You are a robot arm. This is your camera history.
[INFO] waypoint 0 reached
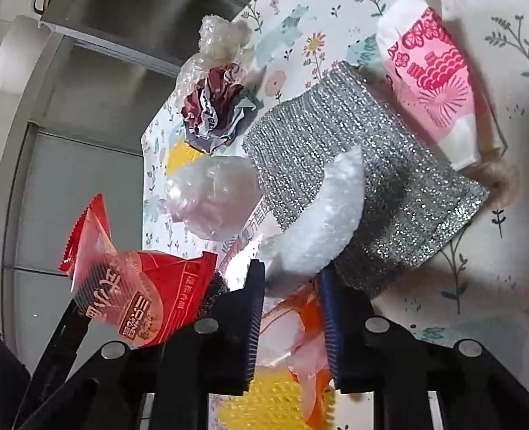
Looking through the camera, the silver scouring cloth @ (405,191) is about 0.106 m away.
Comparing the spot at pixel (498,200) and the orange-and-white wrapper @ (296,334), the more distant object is the orange-and-white wrapper @ (296,334).
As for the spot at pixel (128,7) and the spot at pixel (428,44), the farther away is the spot at pixel (128,7).
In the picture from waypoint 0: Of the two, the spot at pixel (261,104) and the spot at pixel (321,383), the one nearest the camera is the spot at pixel (321,383).
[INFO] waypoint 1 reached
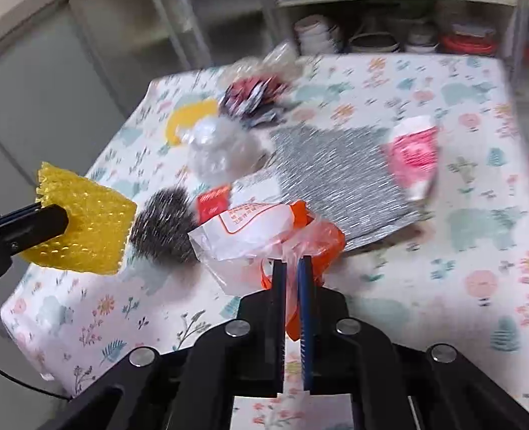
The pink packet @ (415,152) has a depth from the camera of 0.212 m.
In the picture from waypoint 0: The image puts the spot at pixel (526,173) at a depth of 0.091 m.
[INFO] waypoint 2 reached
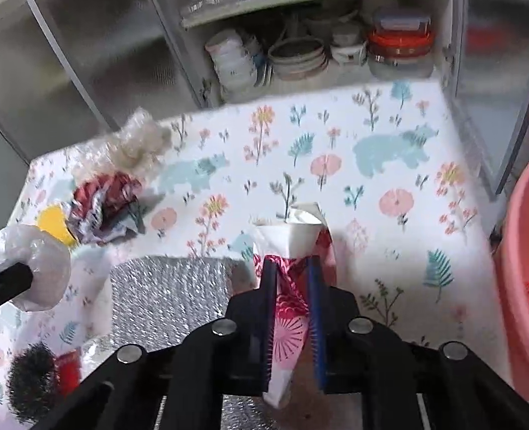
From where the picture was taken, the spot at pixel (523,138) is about 0.425 m away.
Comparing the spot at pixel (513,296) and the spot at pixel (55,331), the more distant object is the spot at pixel (55,331).
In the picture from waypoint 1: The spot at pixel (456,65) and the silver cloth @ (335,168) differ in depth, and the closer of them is the silver cloth @ (335,168).
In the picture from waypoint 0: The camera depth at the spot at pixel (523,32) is 0.086 m.
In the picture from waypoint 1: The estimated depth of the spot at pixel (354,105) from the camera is 0.304 m.
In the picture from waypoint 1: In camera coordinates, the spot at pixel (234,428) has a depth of 0.157 m.
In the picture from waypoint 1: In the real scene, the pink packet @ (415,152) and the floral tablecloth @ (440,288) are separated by 0.104 m, point to point.
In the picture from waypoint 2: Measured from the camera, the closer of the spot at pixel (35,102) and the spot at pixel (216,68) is the spot at pixel (35,102).
